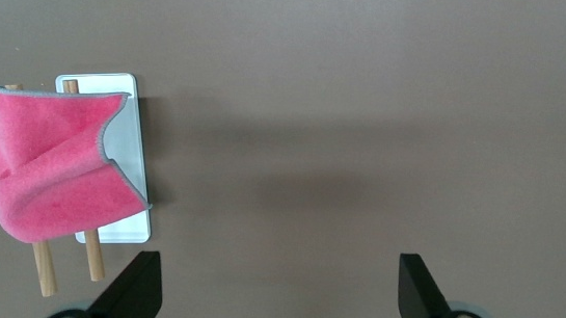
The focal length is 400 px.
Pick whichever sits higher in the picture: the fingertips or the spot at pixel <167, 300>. the fingertips
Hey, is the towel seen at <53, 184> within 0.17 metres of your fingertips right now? no
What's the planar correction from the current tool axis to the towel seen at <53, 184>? 0.263 metres left, 0.045 metres down
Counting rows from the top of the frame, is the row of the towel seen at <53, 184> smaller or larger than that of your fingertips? smaller
